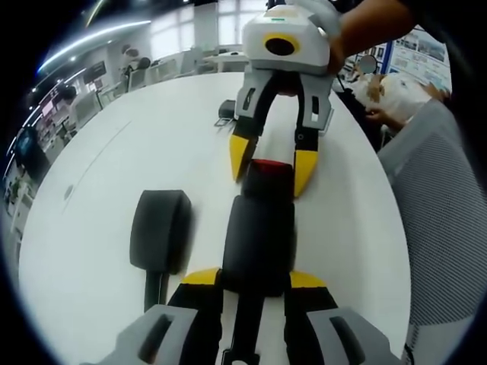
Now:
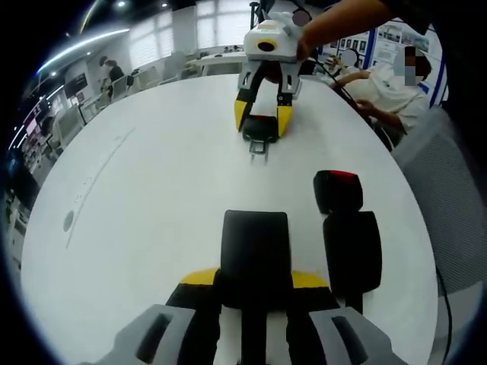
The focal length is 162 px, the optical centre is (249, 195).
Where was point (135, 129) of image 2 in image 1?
[133, 120]
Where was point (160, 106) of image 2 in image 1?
[159, 100]
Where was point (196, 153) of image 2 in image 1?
[166, 142]
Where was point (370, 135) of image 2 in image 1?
[355, 133]
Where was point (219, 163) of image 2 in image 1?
[178, 149]
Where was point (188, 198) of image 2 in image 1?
[146, 175]
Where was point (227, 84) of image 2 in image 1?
[223, 81]
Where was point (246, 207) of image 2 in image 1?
[182, 185]
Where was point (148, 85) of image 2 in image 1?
[165, 77]
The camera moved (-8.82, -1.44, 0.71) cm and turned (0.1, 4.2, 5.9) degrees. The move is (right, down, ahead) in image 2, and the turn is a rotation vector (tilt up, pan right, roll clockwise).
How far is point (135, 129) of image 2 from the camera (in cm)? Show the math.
In image 1: (133, 120)
Lens distortion: too large to triangulate
Depth by eye: about 27.7 cm
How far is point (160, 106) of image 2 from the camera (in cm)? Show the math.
In image 1: (159, 100)
Lens distortion: too large to triangulate
Depth by eye: about 34.8 cm
